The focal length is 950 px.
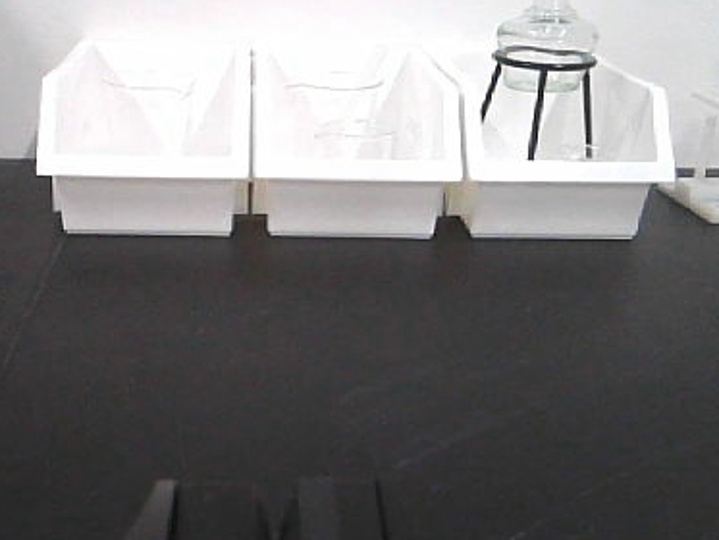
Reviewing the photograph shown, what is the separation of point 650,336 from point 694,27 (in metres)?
0.427

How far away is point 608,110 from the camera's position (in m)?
0.807

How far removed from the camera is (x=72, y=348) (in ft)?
1.740

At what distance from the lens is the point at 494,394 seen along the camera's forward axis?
1.693 feet

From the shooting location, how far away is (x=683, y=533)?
1.361 feet

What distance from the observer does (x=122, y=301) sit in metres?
0.595

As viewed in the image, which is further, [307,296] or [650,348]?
[307,296]

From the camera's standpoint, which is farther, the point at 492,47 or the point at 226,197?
the point at 492,47

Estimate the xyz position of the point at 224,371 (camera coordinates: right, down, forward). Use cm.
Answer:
(-7.4, 5.6, 51.9)

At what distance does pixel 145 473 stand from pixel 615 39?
0.657 m

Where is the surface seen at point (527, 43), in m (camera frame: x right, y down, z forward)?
(0.125, -0.171, 0.745)

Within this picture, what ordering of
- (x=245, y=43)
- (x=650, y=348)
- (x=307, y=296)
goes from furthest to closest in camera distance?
1. (x=245, y=43)
2. (x=307, y=296)
3. (x=650, y=348)

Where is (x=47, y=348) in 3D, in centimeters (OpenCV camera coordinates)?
(-17.7, 4.4, 52.8)

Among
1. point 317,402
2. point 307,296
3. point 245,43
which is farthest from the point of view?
point 245,43

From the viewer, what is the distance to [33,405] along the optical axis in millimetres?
470

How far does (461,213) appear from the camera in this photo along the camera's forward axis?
760 millimetres

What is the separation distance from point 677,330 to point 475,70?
35.2 centimetres

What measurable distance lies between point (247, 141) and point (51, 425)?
11.69 inches

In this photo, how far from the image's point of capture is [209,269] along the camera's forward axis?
0.653 meters

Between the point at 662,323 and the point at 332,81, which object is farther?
the point at 332,81

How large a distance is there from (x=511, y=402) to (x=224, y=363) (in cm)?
15.7

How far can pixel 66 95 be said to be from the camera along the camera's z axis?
69.4 cm

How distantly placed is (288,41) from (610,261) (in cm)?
35.5
